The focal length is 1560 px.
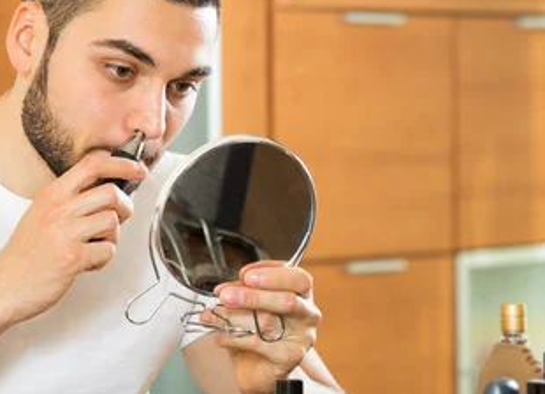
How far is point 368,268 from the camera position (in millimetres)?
3595

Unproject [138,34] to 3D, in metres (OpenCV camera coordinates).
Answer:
(-0.15, -0.19, 1.78)

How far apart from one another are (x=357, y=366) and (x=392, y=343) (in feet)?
0.40

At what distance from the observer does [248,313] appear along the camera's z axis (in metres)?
1.64

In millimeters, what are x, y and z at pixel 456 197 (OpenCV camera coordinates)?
(447, 2, 3814)

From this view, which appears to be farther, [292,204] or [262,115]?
[262,115]

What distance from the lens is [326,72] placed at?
3.54m

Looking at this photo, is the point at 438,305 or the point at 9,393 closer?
the point at 9,393

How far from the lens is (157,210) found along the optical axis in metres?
1.58

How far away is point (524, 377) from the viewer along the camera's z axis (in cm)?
150

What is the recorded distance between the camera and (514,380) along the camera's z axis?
4.85 ft

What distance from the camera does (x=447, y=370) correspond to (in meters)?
3.77

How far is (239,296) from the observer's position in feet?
5.19

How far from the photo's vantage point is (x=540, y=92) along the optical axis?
400 centimetres

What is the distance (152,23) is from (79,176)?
26cm

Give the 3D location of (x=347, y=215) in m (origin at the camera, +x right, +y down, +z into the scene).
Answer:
(0.17, 0.04, 3.58)

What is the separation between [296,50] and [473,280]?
2.59 feet

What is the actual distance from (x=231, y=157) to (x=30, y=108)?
0.37 meters

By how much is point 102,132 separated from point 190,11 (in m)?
0.17

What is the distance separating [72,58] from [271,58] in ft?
5.37

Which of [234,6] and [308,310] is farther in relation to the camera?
[234,6]
